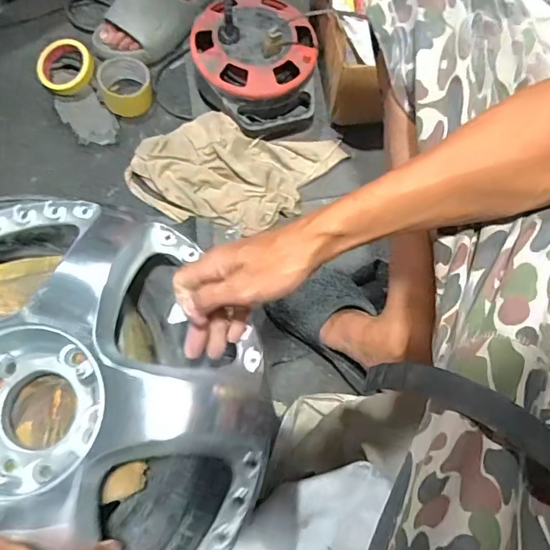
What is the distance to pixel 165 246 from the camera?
0.523 metres

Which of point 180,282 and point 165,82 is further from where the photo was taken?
point 165,82

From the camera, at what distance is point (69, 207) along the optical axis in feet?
1.765

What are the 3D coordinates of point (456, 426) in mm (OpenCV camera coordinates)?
(110, 92, 300)

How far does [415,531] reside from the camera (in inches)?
10.68

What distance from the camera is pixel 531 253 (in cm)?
35.6

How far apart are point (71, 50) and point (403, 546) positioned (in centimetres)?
91.3

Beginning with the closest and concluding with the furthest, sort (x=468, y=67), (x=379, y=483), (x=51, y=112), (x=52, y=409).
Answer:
(x=468, y=67) < (x=52, y=409) < (x=379, y=483) < (x=51, y=112)

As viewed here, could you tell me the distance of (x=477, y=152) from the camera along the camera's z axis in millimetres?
352

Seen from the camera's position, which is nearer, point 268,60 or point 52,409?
point 52,409

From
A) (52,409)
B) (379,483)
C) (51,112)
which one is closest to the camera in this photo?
(52,409)

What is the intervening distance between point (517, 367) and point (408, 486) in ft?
0.340

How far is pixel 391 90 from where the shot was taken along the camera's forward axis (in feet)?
1.606

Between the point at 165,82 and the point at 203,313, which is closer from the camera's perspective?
the point at 203,313

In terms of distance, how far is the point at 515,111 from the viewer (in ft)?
1.125

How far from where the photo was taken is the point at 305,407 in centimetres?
67.9

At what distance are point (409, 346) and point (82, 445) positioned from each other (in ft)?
1.210

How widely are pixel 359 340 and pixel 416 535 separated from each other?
0.353 m

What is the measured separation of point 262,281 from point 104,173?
0.533 m

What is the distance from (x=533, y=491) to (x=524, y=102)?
25.7 centimetres

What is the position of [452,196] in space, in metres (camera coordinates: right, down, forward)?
(0.133, -0.059, 0.369)

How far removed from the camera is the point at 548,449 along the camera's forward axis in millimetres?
282

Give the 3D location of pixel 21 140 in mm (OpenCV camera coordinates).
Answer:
(-431, -229, 835)
